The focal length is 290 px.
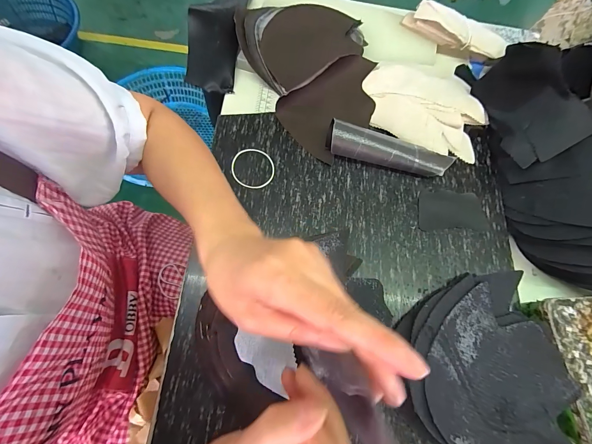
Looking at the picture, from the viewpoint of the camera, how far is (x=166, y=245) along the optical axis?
46.5cm

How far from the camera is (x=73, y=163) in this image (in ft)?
0.80

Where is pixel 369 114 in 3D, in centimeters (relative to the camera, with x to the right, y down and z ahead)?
(10.6, -15.5, 41.9)

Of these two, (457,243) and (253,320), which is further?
(457,243)

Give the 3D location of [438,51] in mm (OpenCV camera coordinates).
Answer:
(249, -297, 507)

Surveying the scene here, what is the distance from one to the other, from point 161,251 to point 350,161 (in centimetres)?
31.6

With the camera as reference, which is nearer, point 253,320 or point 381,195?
point 253,320

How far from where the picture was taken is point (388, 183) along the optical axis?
39.6 centimetres

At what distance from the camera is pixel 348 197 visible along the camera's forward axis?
380 millimetres

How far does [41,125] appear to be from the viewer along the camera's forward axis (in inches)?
8.24

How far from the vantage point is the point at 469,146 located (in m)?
0.42

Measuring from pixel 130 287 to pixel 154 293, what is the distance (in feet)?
0.12

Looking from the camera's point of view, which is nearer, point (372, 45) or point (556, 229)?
point (556, 229)

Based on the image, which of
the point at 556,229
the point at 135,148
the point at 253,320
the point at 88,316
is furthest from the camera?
the point at 556,229

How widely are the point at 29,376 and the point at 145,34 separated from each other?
1.75m

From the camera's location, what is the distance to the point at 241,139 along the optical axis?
397 millimetres

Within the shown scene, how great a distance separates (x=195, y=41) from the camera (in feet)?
1.42

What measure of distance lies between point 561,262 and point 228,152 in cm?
42.8

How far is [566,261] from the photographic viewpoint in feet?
1.11

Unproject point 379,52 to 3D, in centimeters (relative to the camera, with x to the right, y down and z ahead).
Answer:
(13.6, -27.7, 47.4)

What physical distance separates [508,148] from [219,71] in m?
0.42

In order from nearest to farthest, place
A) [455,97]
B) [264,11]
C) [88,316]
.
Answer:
[88,316] → [455,97] → [264,11]

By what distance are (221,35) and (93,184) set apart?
30.3cm
